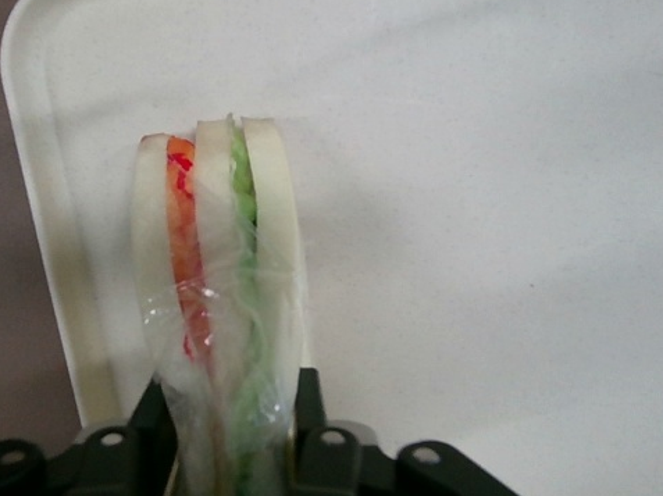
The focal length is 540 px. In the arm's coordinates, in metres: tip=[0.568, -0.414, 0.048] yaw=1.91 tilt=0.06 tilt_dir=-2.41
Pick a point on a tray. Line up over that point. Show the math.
Tray: pixel (498, 160)
Going straight down, the gripper lands at: (238, 395)
Gap right in the image ≈ 0.092 m
Gap up in the image ≈ 0.071 m
Image right, in the arm's axes = (cos(yaw), sin(yaw)) = (cos(1.91), sin(1.91)) = (-0.333, 0.943)
Image up, in the arm's axes = (-sin(yaw), cos(yaw)) = (-0.943, -0.333)
Move = gap right × image right + gap up × image up = 0.092 × (-0.333, 0.943) + 0.071 × (-0.943, -0.333) = (-0.098, 0.063) m
Target = tip + move = (0.568, -0.414) + (-0.098, 0.063) = (0.470, -0.351) m
Length of the move = √((-0.098)² + 0.063²) = 0.117 m
Lined up already (within 0.02 m)? 0.117 ≥ 0.02, so no
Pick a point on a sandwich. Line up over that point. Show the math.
Sandwich: pixel (213, 273)
Going straight down, the gripper lands at: (238, 395)
Gap right in the image ≈ -0.004 m
Gap up in the image ≈ 0.042 m
Image right, in the arm's axes = (cos(yaw), sin(yaw)) = (cos(1.91), sin(1.91)) = (-0.333, 0.943)
Image up, in the arm's axes = (-sin(yaw), cos(yaw)) = (-0.943, -0.333)
Move = gap right × image right + gap up × image up = -0.004 × (-0.333, 0.943) + 0.042 × (-0.943, -0.333) = (-0.038, -0.018) m
Target = tip + move = (0.568, -0.414) + (-0.038, -0.018) = (0.530, -0.432) m
Length of the move = √((-0.038)² + (-0.018)²) = 0.042 m
Lined up already (within 0.02 m)? 0.042 ≥ 0.02, so no
